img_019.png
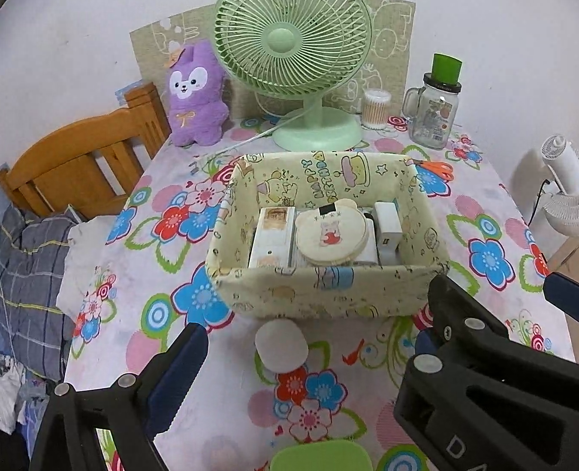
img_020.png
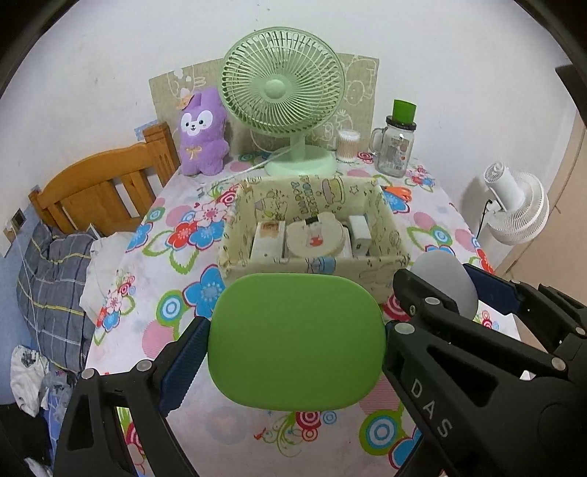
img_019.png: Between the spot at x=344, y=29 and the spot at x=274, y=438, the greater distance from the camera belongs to the spot at x=344, y=29.
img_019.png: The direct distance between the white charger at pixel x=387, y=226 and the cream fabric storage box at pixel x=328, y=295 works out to 121 millimeters.
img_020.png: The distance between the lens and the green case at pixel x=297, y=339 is 102 millimeters.
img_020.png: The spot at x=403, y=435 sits 172 millimeters from the camera.
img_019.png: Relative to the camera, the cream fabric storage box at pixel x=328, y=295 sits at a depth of 204 millimeters.
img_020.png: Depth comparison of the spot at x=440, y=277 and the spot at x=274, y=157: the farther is the spot at x=274, y=157.
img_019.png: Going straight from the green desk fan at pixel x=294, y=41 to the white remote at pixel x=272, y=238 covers 246 millimeters.
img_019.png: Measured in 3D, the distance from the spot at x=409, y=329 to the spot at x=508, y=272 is 180 millimeters.
